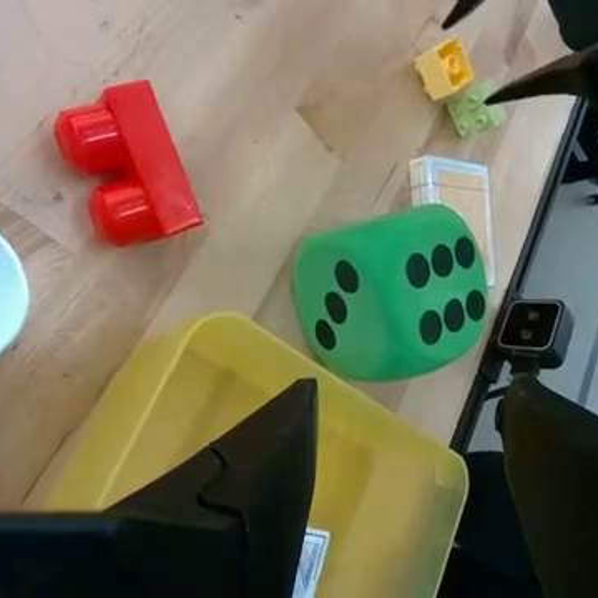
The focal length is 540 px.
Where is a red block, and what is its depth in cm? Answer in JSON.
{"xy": [113, 138], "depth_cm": 21.6}
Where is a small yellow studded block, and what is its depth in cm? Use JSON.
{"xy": [442, 65], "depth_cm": 36.7}
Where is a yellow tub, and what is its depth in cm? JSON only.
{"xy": [201, 374], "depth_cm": 26.6}
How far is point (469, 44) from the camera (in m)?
0.424
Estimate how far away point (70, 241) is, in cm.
23.0
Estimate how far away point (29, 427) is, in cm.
21.8
